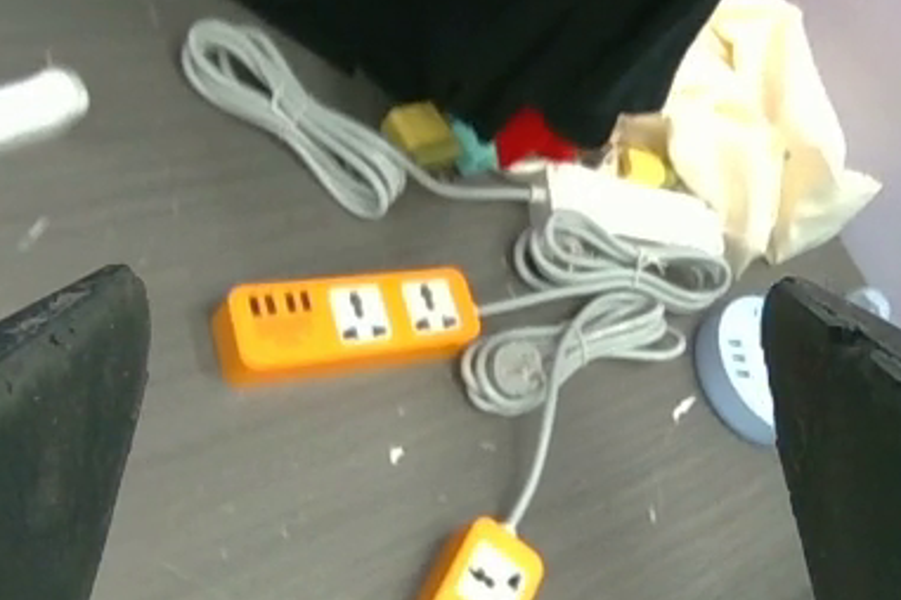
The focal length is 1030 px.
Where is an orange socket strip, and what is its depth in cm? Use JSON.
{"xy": [318, 327], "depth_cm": 58.4}
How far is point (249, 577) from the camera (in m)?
0.524
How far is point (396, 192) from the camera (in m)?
0.671
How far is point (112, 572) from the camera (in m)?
0.494
